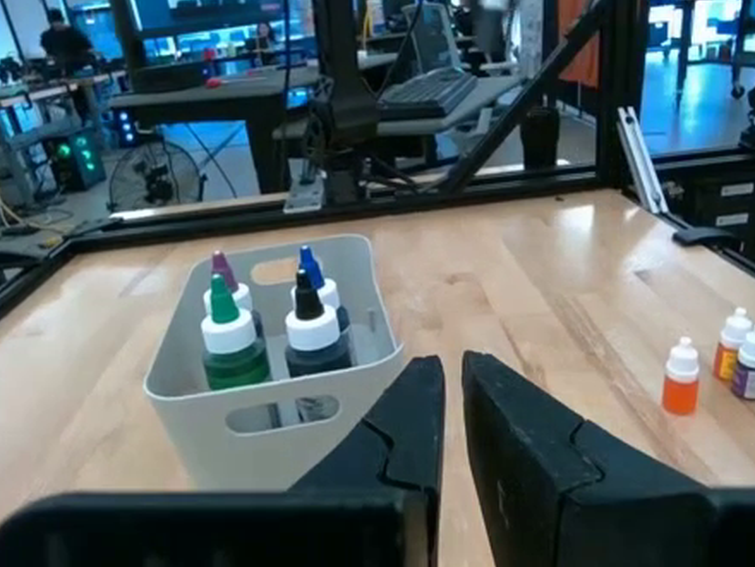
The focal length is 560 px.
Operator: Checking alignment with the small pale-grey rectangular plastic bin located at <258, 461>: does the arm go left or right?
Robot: Going by the photo, left.
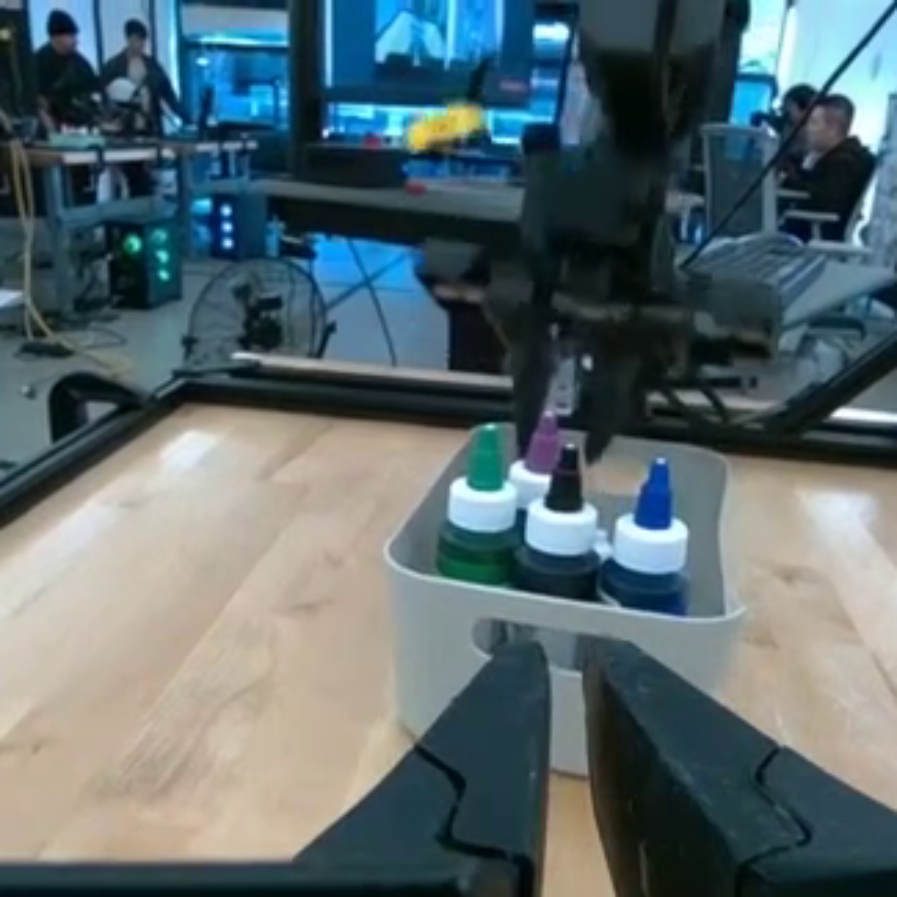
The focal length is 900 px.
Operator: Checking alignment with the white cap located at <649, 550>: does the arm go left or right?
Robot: Going by the photo, right.
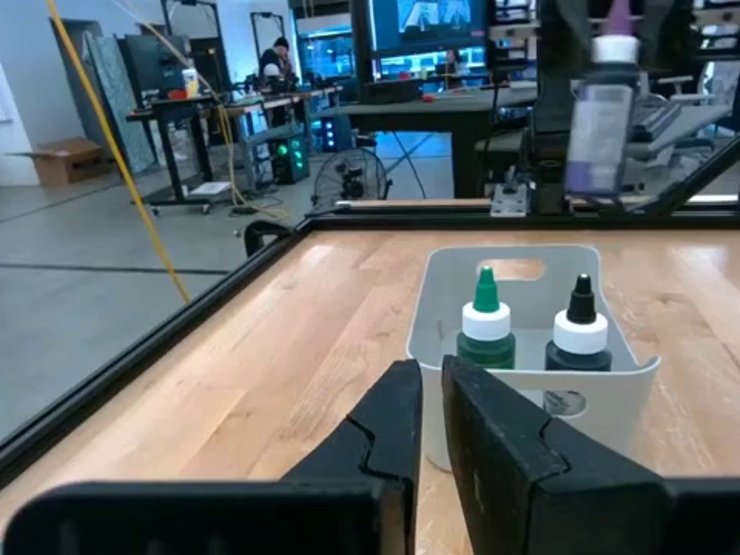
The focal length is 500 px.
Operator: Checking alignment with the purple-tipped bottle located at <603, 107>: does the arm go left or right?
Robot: Going by the photo, right.
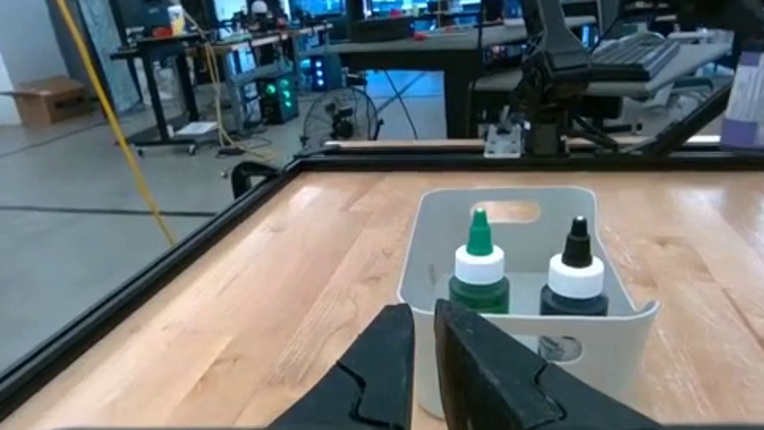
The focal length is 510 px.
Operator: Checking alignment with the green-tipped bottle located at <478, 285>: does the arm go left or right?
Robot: Going by the photo, right.
